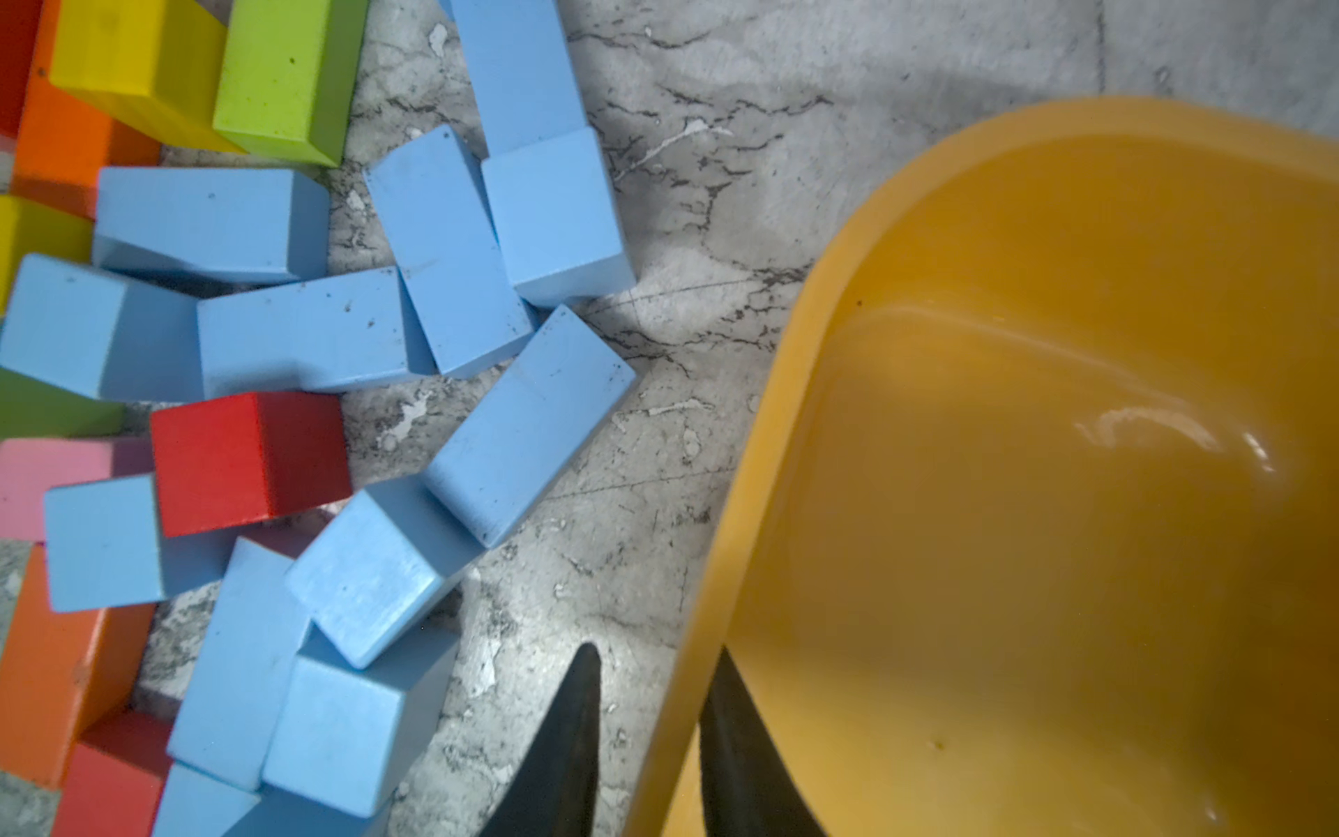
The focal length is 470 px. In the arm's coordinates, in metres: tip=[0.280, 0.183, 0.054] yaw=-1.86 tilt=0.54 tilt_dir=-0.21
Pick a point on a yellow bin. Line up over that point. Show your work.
Yellow bin: pixel (1020, 597)
Going straight down, the gripper lands at: (656, 673)
Gap right in the image ~ 0.099 m
Gap up in the image ~ 0.005 m
Image right, in the arm's axes = (cos(yaw), sin(yaw)) = (cos(-1.86), sin(-1.86)) = (-0.285, -0.958)
Image up, in the arm's axes = (-sin(yaw), cos(yaw)) = (0.958, -0.285)
Move = gap right * image right + gap up * image up = 0.099 * (-0.285, -0.958) + 0.005 * (0.958, -0.285) = (-0.023, -0.096) m
Target = tip + move = (0.280, 0.183) + (-0.023, -0.096) = (0.257, 0.087) m
Length of the move = sqrt((-0.023)**2 + (-0.096)**2) = 0.099 m
Lined up before the move (within 0.02 m)? 0.099 >= 0.02, so no
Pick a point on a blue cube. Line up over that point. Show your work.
Blue cube: pixel (555, 393)
Going straight down, the gripper lands at: (656, 673)
Gap right in the image ~ -0.028 m
Gap up in the image ~ 0.056 m
Image right, in the arm's axes = (cos(yaw), sin(yaw)) = (cos(-1.86), sin(-1.86)) = (-0.285, -0.958)
Image up, in the arm's axes = (-sin(yaw), cos(yaw)) = (0.958, -0.285)
Move = gap right * image right + gap up * image up = -0.028 * (-0.285, -0.958) + 0.056 * (0.958, -0.285) = (0.062, 0.011) m
Target = tip + move = (0.280, 0.183) + (0.062, 0.011) = (0.342, 0.194) m
Length of the move = sqrt(0.062**2 + 0.011**2) = 0.063 m
Lined up before the move (within 0.02 m)? 0.063 >= 0.02, so no
